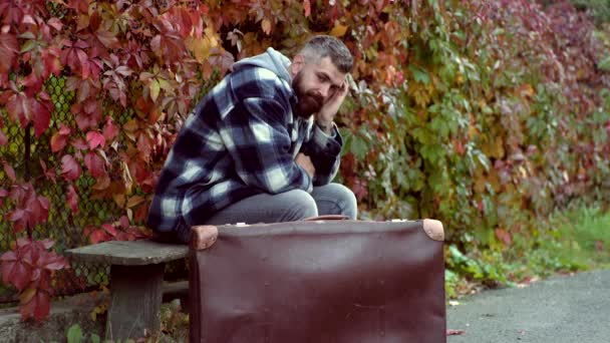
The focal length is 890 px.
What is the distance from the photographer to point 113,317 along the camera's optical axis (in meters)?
3.51

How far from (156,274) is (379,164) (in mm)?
2072

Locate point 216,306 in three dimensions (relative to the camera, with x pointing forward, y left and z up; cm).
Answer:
(290, 29, -44)

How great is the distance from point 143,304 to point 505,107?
12.6 feet

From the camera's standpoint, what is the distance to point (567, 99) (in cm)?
801

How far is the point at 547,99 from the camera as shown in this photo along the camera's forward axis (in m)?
7.33

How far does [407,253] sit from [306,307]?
44 cm

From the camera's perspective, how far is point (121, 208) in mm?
3832

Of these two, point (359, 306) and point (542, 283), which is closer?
point (359, 306)

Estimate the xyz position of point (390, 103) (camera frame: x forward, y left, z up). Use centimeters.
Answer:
(511, -49, 39)

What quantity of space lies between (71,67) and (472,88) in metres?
3.54

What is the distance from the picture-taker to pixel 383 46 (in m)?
5.16

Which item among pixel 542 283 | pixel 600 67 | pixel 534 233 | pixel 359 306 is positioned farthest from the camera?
pixel 600 67

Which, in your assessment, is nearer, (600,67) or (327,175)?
(327,175)

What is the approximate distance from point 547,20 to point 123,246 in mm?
5342

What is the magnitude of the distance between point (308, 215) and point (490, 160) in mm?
3541

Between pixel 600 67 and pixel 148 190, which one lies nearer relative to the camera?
pixel 148 190

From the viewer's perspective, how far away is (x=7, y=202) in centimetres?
351

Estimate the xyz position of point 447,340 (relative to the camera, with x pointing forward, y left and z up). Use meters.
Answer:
(4.25, -0.68, -0.80)

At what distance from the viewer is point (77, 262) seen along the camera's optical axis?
3.89 m

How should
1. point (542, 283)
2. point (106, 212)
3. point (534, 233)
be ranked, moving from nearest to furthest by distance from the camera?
point (106, 212) → point (542, 283) → point (534, 233)

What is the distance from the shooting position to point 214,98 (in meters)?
3.46

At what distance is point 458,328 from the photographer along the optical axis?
178 inches
